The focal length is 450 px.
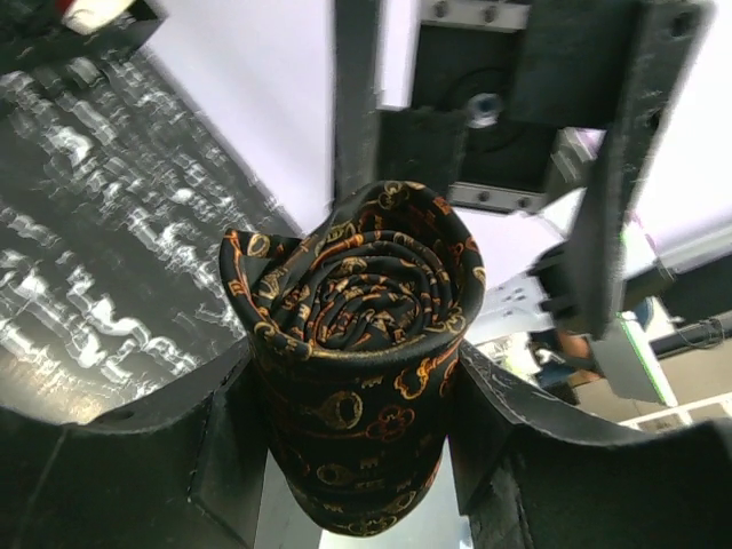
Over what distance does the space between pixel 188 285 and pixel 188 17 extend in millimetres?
446

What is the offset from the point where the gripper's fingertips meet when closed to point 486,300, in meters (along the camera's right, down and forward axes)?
(0.146, 0.007, 0.393)

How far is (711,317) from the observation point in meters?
0.902

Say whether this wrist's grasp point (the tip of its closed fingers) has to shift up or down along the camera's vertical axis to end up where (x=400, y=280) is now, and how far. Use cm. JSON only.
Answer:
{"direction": "up", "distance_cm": 1.9}

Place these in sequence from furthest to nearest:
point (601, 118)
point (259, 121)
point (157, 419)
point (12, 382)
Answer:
1. point (259, 121)
2. point (12, 382)
3. point (601, 118)
4. point (157, 419)

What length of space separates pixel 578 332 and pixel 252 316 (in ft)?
1.586

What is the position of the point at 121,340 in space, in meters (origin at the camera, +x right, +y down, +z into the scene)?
(-0.244, 0.061, 0.439)

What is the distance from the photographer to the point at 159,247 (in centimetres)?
52.7

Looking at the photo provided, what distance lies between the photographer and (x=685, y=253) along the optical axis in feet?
2.584

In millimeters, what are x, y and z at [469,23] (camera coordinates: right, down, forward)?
(43, -107, 185)

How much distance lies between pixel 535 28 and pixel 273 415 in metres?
0.173

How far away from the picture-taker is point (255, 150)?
2.566 feet

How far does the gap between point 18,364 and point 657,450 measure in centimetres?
44.5

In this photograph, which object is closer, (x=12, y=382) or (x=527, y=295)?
(x=12, y=382)

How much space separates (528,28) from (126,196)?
1.598 feet

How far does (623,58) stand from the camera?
17.2 cm

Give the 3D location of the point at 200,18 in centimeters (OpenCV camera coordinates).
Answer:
(-26.0, -40.4, 68.6)

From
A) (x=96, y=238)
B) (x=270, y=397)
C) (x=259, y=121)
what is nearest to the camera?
(x=270, y=397)

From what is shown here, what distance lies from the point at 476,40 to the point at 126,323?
1.371 ft

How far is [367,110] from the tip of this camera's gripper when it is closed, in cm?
8.9

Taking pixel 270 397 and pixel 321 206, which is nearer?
pixel 270 397

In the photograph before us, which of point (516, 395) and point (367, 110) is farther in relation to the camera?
point (367, 110)

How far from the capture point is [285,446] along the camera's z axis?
0.367 ft

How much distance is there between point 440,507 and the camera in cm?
78.1

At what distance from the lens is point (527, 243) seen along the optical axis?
826 millimetres

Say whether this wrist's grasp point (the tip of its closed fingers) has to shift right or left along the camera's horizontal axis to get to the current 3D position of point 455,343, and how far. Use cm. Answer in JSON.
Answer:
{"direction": "right", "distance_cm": 2.1}

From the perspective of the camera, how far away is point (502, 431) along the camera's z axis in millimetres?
81
